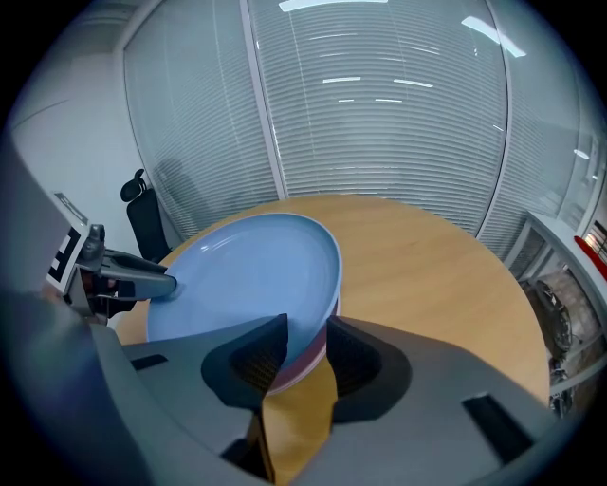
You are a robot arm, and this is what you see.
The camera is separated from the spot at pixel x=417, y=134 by 15.7 in.
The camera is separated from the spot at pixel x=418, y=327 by 6.0 in.
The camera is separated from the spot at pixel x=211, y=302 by 6.2 in.
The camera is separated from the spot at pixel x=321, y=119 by 18.3 in.
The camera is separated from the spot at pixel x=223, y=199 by 30.9 in.
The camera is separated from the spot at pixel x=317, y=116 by 18.1 in.
